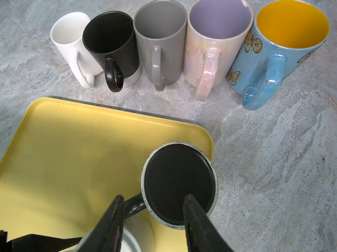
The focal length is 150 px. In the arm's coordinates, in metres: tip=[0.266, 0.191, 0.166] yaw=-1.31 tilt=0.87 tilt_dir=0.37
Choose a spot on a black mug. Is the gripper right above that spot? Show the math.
Black mug: at (179, 184)
Going straight down, the gripper lands at: (159, 196)
Gap right in the image ≈ 0.021 m
Gap up in the image ≈ 0.010 m
Image right, in the arm's axes = (cos(yaw), sin(yaw)) = (cos(-1.31), sin(-1.31)) = (0.258, -0.966)
Image up, in the arm's axes = (-sin(yaw), cos(yaw)) = (0.966, 0.258)
Move = gap right * image right + gap up * image up = 0.021 * (0.258, -0.966) + 0.010 * (0.966, 0.258) = (0.015, -0.018) m
New position = tip + move = (0.266, 0.191) + (0.015, -0.018) = (0.281, 0.173) m
Length of the move = sqrt(0.015^2 + (-0.018)^2) = 0.023 m
Lined up (within 0.02 m)? 0.023 >= 0.02, so no
